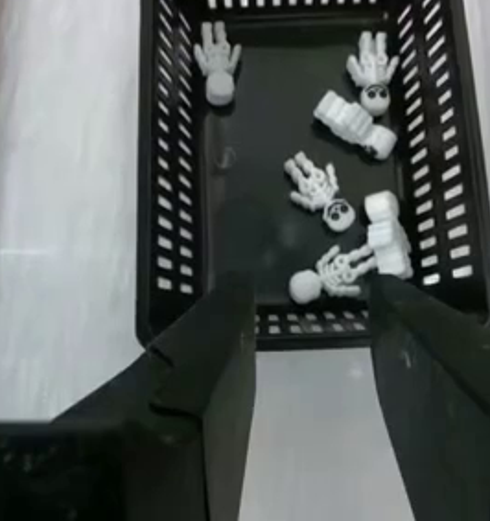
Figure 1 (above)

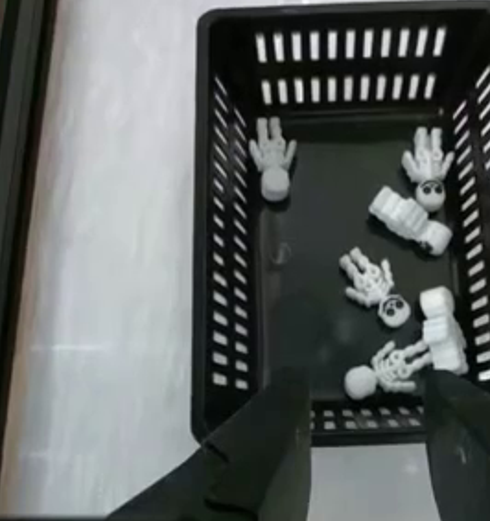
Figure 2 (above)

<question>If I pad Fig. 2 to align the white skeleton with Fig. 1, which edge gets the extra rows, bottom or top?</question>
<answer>Bottom</answer>
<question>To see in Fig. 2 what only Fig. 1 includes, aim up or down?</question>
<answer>Down</answer>
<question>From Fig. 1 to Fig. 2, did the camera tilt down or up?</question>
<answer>Up</answer>
